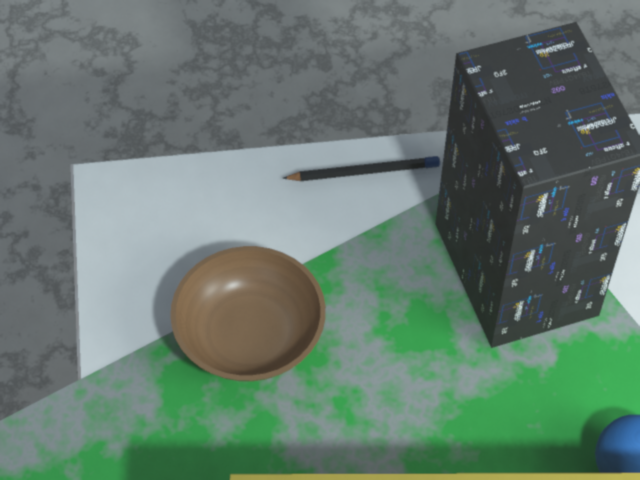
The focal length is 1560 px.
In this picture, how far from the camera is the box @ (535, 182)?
Approximately 29.8 inches.
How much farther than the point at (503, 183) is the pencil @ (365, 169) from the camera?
Approximately 6.6 inches.
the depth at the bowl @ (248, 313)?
Approximately 35.4 inches.
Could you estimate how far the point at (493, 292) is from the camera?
Approximately 33.7 inches.
